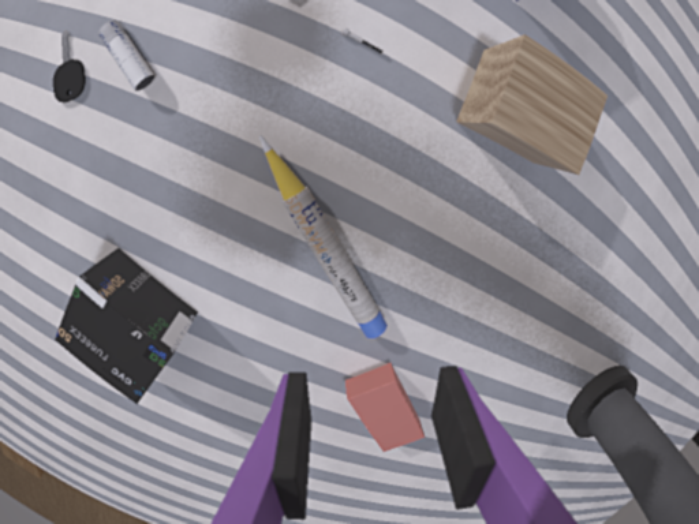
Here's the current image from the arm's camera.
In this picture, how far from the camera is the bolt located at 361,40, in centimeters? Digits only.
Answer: 16.8
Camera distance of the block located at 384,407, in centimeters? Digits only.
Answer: 24.1
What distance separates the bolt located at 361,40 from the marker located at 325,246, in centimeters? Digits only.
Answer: 11.8
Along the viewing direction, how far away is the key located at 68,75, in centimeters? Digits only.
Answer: 15.5
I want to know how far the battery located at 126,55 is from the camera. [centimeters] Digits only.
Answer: 14.9
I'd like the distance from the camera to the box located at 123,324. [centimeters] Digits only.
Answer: 17.0
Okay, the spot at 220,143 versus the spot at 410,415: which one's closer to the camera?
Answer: spot at 220,143
